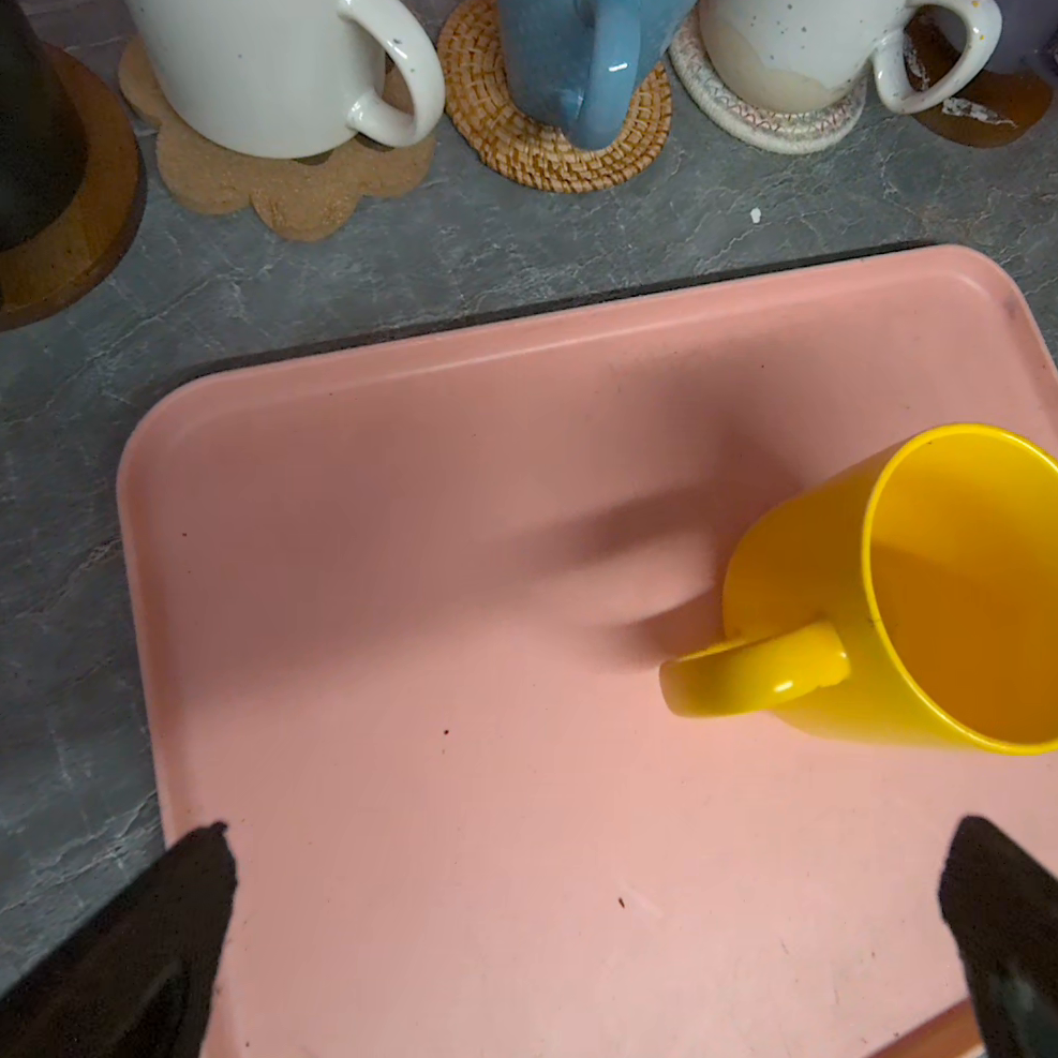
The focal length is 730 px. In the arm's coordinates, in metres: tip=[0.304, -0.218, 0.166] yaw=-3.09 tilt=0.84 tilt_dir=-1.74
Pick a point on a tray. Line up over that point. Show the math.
Tray: at (458, 593)
Going straight down, the gripper lands at: (471, 789)
Offset right in the picture ≈ -0.007 m
Offset up in the picture ≈ 0.058 m
Picture right, in the arm's axes = (cos(yaw), sin(yaw)) = (cos(-3.09), sin(-3.09)) = (-0.999, -0.052)
Picture up, in the arm's axes = (-sin(yaw), cos(yaw)) = (0.052, -0.999)
Move = offset right × picture right + offset up × picture up = -0.007 × (-0.999, -0.052) + 0.058 × (0.052, -0.999) = (0.010, -0.058) m
Target = tip + move = (0.304, -0.218) + (0.010, -0.058) = (0.314, -0.276) m
Distance to move = √(0.010² + (-0.058)²) = 0.059 m
Lined up before moving (within 0.02 m)? 0.059 ≥ 0.02, so no
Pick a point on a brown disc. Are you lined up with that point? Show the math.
Brown disc: at (983, 108)
Going straight down, the gripper lands at: (471, 789)
Offset right in the picture ≈ 0.250 m
Offset up in the picture ≈ 0.298 m
Picture right, in the arm's axes = (cos(yaw), sin(yaw)) = (cos(-3.09), sin(-3.09)) = (-0.999, -0.052)
Picture up, in the arm's axes = (-sin(yaw), cos(yaw)) = (0.052, -0.999)
Move = offset right × picture right + offset up × picture up = 0.250 × (-0.999, -0.052) + 0.298 × (0.052, -0.999) = (-0.234, -0.311) m
Target = tip + move = (0.304, -0.218) + (-0.234, -0.311) = (0.070, -0.529) m
Distance to move = √((-0.234)² + (-0.311)²) = 0.389 m
Lined up (within 0.02 m)? 0.389 ≥ 0.02, so no
